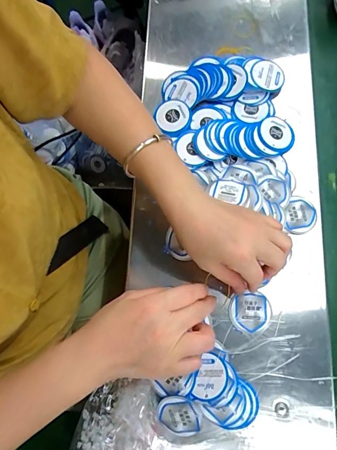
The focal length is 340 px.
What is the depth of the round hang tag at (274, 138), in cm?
44.2
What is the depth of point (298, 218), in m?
0.42
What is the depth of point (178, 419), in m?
0.36
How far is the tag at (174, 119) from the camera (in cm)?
45.5
